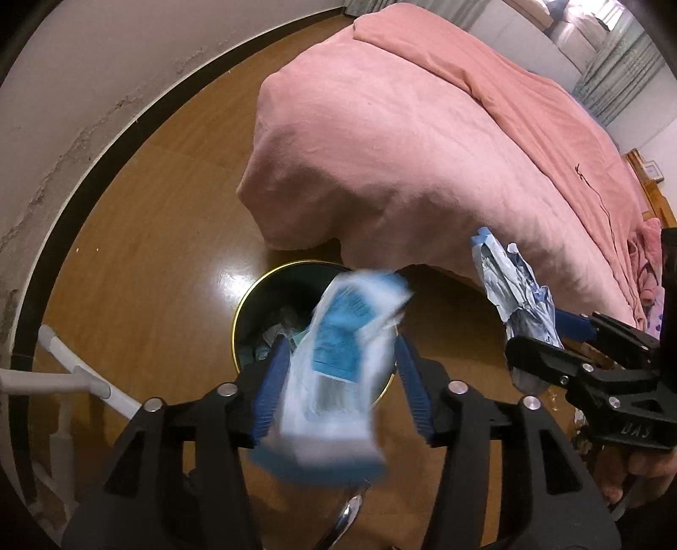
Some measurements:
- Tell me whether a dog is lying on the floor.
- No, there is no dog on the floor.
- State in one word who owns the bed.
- Unknown
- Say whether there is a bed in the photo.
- Yes, there is.
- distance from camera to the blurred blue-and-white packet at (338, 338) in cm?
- 12 centimetres
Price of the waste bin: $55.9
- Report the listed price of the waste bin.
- The listed price of the waste bin is $55.9.
